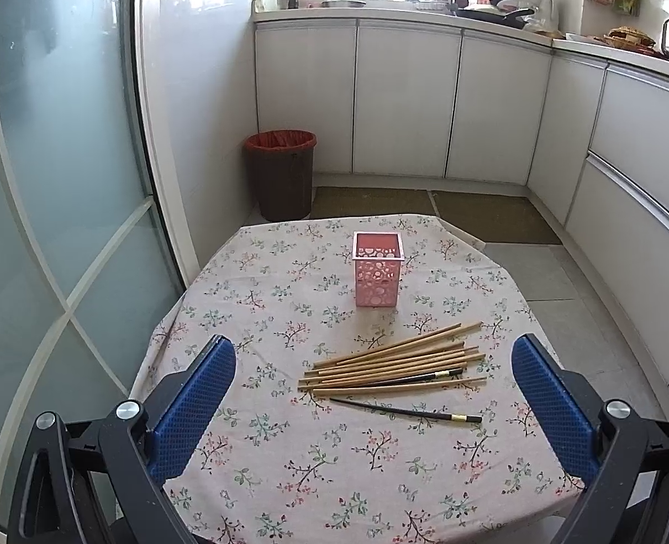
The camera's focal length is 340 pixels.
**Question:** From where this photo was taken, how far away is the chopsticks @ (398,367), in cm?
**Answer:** 45.5 centimeters

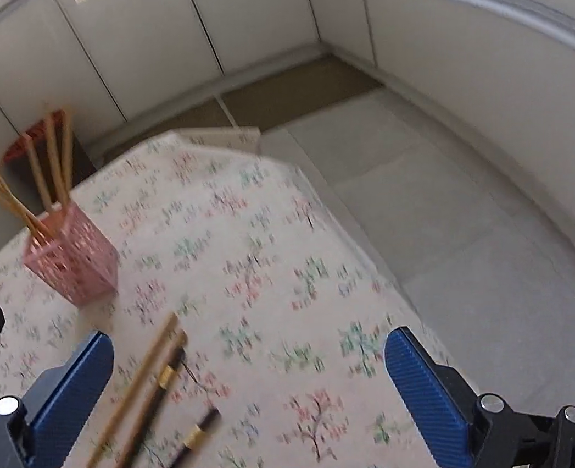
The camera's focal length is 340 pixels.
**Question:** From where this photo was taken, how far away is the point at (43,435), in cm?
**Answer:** 5.4 centimeters

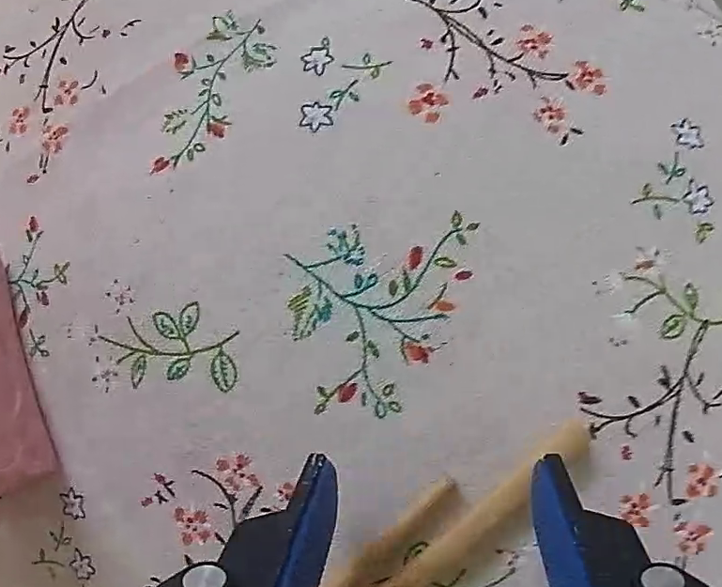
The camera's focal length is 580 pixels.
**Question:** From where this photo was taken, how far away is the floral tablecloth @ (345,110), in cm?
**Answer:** 14.9 centimeters

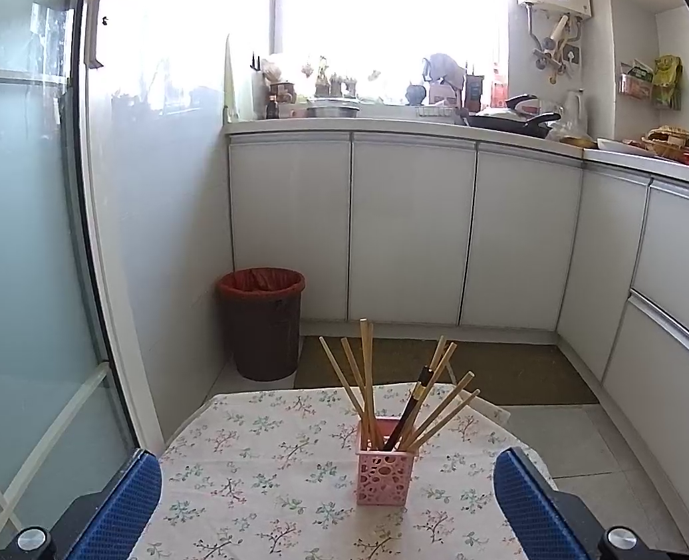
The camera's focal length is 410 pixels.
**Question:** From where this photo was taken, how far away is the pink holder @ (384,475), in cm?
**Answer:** 46.9 centimeters

